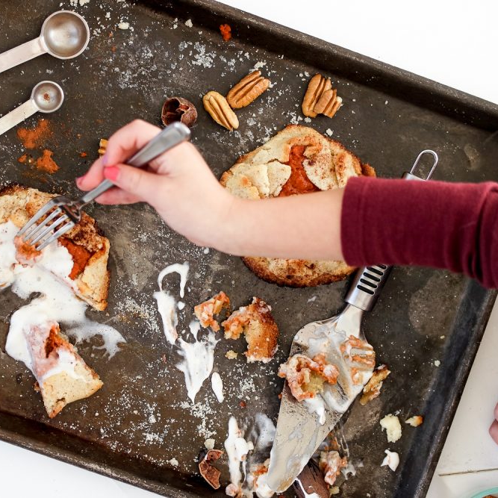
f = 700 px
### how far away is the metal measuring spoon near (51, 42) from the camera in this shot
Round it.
About 0.47 m.

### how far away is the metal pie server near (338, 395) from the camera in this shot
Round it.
About 0.47 m.

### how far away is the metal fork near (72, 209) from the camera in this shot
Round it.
About 0.44 m.

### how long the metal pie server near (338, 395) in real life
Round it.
About 0.25 m.

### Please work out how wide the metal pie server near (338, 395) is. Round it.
About 0.05 m.

